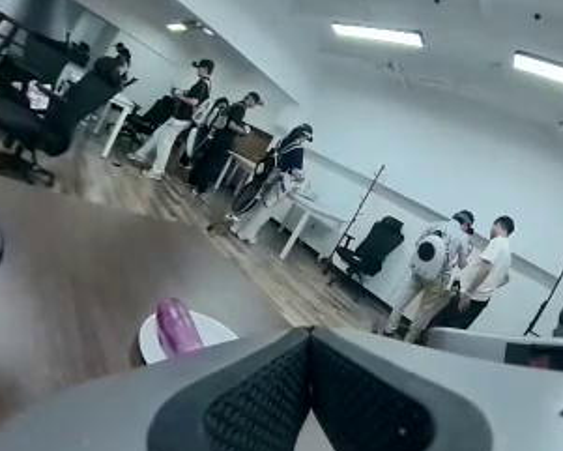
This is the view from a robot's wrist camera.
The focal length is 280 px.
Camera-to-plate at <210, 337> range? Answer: 0.42 m from the camera.
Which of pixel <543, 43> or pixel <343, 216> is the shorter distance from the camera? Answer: Should be pixel <543, 43>.
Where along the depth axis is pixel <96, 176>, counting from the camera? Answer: Roughly 2.54 m from the viewpoint.
